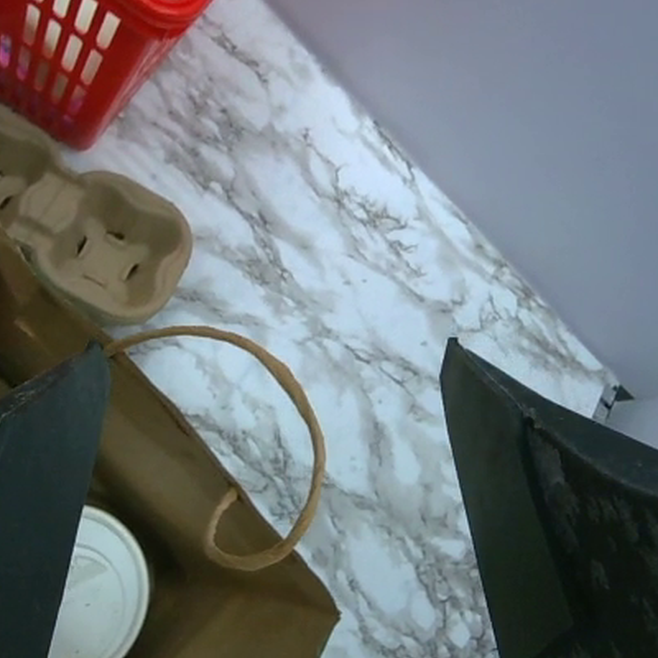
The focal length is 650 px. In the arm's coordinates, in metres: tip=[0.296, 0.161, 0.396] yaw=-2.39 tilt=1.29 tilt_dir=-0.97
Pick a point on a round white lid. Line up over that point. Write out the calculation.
Round white lid: at (102, 611)
Spot straight below the gripper: (51, 484)
Error right in the picture ≈ 0.015 m
Error up in the picture ≈ -0.072 m
Picture right, in the arm's axes = (cos(yaw), sin(yaw)) = (cos(-2.39), sin(-2.39)) = (-0.731, -0.683)
Picture up, in the arm's axes = (-sin(yaw), cos(yaw)) = (0.683, -0.731)
Move = error right · picture right + error up · picture up = 0.015 · (-0.731, -0.683) + (-0.072) · (0.683, -0.731) = (-0.060, 0.042) m
Goal = tip + move = (0.296, 0.161) + (-0.060, 0.042) = (0.236, 0.203) m
Length of the move = √((-0.060)² + 0.042²) = 0.073 m
Lined up to begin with (within 0.02 m)? 0.073 ≥ 0.02, so no
